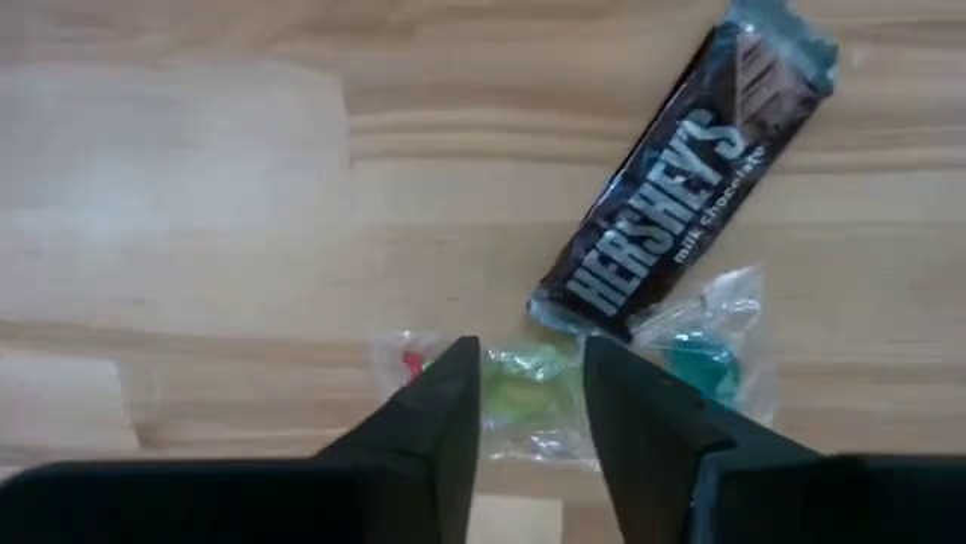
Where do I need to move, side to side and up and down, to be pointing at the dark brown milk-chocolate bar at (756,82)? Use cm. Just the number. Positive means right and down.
(4.9, -5.7)
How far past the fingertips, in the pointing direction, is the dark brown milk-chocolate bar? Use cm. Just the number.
2.3
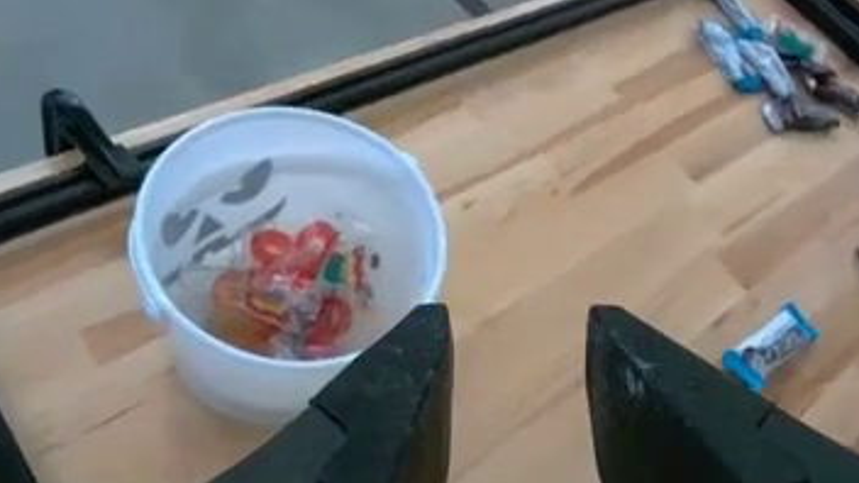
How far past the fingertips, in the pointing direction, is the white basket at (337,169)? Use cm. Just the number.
32.7
